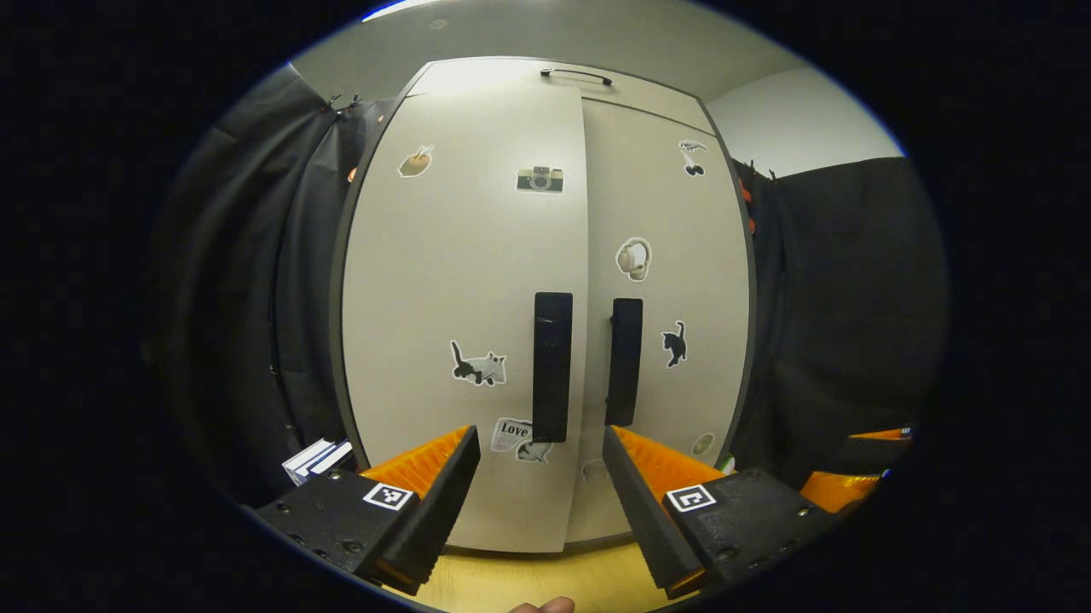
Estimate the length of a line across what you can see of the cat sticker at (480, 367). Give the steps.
Physical size ≈ 4.9 cm
Opposite edges: (454, 360), (505, 374)
Size in the image = √((505 - 454)² + (374 - 360)²) = 53 px
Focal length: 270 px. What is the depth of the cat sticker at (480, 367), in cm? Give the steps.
Depth = focal length · physical size / size in the image = 270 · 4.9 / 53 = 25.0 cm
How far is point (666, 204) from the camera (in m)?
0.280
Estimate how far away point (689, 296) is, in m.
0.286
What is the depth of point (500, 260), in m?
0.244
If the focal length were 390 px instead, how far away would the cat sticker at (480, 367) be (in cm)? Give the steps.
Depth = focal length · physical size / size in the image = 390 · 4.9 / 53 = 36.1 cm
